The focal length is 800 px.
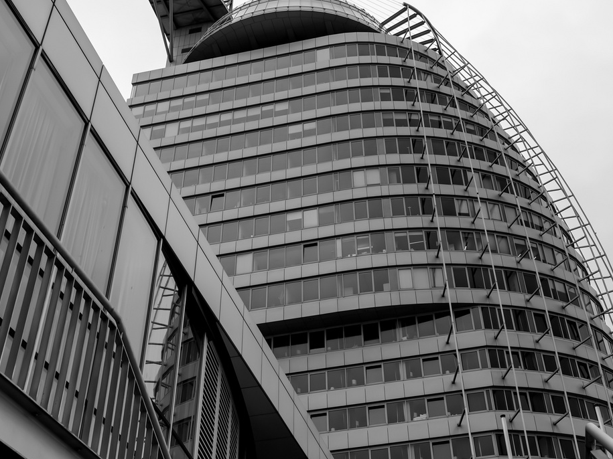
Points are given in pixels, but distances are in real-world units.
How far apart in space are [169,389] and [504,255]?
44364 millimetres

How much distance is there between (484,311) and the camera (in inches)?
1963

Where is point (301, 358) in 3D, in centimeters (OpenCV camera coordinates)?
(-32, 793, 4967)

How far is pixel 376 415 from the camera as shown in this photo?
1838 inches

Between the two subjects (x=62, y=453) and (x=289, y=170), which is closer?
(x=62, y=453)

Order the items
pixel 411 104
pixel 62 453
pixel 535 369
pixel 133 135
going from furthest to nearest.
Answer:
pixel 411 104
pixel 535 369
pixel 133 135
pixel 62 453

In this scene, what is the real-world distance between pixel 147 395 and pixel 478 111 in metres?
56.4

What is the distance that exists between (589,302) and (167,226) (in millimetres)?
48685

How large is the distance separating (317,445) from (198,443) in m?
6.69

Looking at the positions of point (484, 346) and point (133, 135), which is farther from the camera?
point (484, 346)

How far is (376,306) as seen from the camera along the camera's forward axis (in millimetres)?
49388

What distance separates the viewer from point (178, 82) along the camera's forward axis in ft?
211

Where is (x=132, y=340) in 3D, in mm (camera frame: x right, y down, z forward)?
(-2120, 1354, 9831)

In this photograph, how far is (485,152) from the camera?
58581mm

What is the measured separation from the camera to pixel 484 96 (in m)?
58.2

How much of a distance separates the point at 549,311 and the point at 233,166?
23685 mm

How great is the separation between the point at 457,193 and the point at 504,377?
544 inches

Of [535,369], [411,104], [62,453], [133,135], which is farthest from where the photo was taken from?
[411,104]

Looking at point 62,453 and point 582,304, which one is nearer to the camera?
point 62,453

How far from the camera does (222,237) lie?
2116 inches

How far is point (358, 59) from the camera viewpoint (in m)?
61.1

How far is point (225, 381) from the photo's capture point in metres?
14.0

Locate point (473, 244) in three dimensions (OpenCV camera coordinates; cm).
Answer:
(1107, 98, 5275)
